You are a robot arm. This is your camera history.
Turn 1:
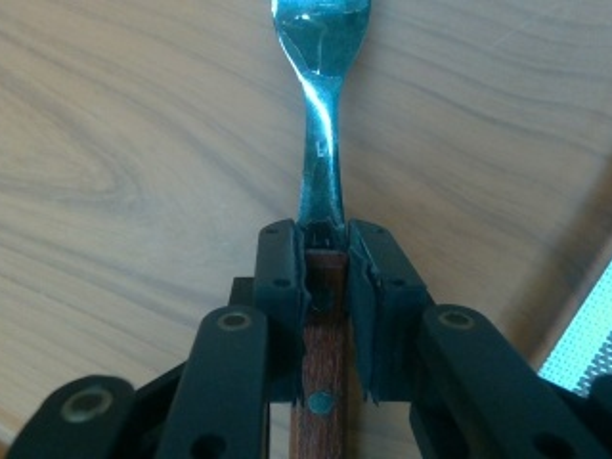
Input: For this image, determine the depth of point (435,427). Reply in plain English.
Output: Roughly 2.7in.
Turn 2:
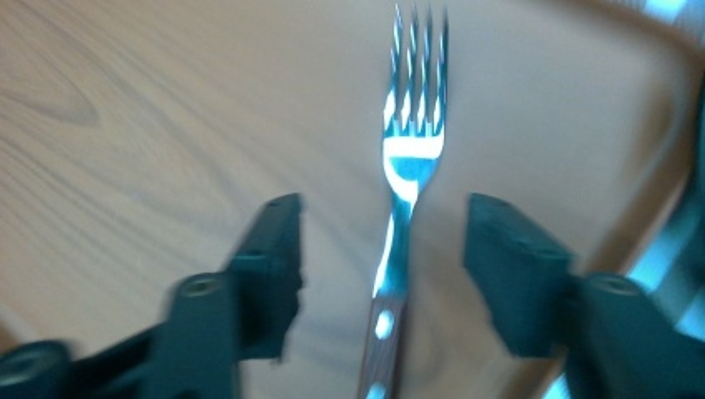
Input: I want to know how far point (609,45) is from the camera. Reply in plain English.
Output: Roughly 5.2in from the viewpoint.
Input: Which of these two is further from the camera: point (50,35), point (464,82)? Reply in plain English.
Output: My answer is point (50,35).
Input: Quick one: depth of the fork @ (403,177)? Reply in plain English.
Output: Close to 5.8in.
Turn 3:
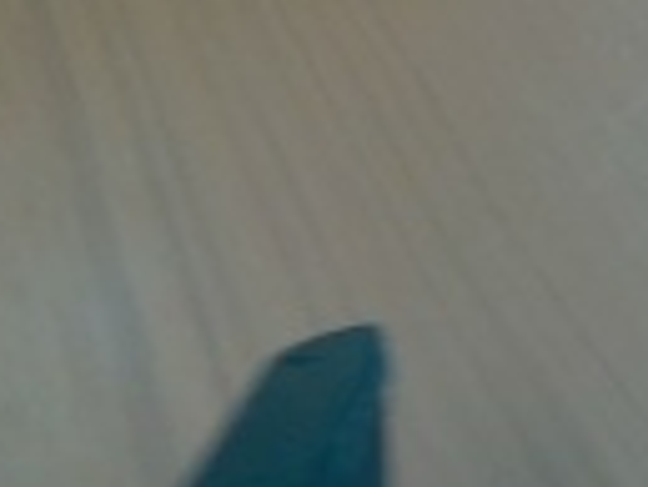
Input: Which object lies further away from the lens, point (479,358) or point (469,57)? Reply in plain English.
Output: The farther one is point (469,57).
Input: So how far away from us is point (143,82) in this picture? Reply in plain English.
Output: It's roughly 8.3in from the lens.
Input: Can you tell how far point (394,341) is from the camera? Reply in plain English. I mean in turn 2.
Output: Roughly 5.6in.
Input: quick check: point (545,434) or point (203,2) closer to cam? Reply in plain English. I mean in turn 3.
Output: Pretty sure it's point (545,434).
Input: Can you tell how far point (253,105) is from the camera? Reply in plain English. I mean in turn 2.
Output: Point (253,105) sits about 6.5in away.
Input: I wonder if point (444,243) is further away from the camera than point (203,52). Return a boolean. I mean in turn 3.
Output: false
